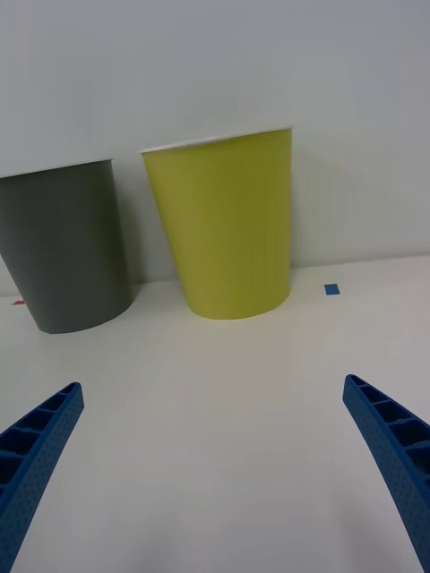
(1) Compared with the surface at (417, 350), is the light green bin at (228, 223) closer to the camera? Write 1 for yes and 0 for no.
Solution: 0
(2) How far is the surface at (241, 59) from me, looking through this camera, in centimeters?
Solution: It's roughly 50.9 cm from the lens.
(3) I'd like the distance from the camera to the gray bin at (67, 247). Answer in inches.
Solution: It's about 18.8 in away.
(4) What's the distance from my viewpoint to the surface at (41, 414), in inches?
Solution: Roughly 5.1 in from the viewpoint.
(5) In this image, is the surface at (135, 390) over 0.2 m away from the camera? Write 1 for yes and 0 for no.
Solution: 1
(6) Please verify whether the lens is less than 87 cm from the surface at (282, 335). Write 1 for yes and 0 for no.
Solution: 1
